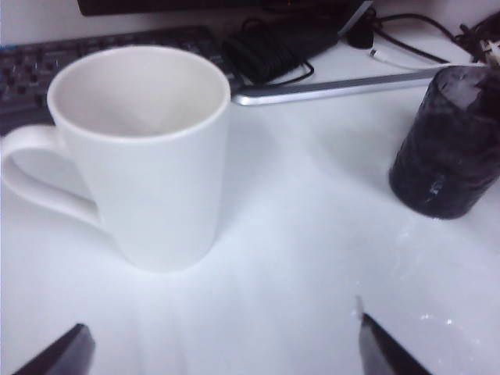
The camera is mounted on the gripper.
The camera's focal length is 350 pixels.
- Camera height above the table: 22.1 centimetres
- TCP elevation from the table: 12.5 centimetres
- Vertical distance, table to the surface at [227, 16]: 3.6 centimetres
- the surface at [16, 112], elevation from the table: 2.2 centimetres
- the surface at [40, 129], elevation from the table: 9.9 centimetres
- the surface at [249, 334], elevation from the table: 0.0 centimetres
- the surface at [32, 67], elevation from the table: 2.3 centimetres
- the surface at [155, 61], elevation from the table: 11.4 centimetres
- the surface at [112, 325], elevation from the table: 0.0 centimetres
